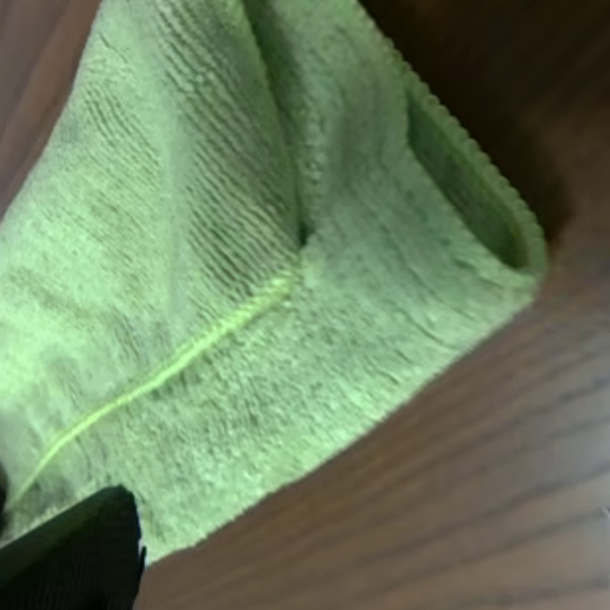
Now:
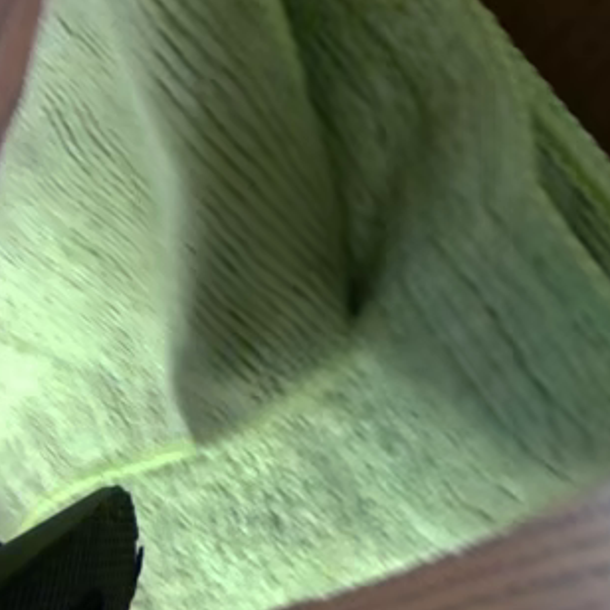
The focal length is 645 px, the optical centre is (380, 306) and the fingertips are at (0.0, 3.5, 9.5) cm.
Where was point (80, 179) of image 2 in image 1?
[107, 151]
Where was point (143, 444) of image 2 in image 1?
[150, 366]
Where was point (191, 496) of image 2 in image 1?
[188, 413]
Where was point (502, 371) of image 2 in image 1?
[390, 266]
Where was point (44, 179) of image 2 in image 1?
[82, 152]
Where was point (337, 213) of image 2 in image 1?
[290, 172]
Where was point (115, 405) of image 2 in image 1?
[127, 338]
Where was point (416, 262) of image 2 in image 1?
[339, 201]
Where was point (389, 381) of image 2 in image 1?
[325, 290]
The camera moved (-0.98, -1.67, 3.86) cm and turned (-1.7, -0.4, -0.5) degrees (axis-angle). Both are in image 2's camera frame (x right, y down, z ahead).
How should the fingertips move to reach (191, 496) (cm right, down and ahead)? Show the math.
Match in image 1: (188, 413)
Lens distortion: small
With the camera's turn undone = (188, 413) rotated by (1.7, 0.4, 0.5) degrees = (193, 392)
Parallax in y = 392 - 496 = -104 px
Pixels from centre = 392 - 306 = 86 px
Depth = (focal length · move down - pixels from centre · move ahead) / parallax = (645 · (-1.67) - 86 · 3.86) / (-104) = (-1077.15 - 331.96) / (-104) = -1409.11 / (-104) = 13.5 cm
Right of the camera = (x - centre x) · depth / focal length = (191 - 380) · 13.5 / 645 = -4.0 cm
Down from the camera = (y - centre y) · depth / focal length = (496 - 306) · 13.5 / 645 = 4.0 cm
Offset = (right, down, depth) - fingertips = (-4.0, 4.0, 13.5) - (0.0, 3.5, 9.5) = (-4.0, 0.5, 4.0) cm
Would closing now pinch that exact spot? no
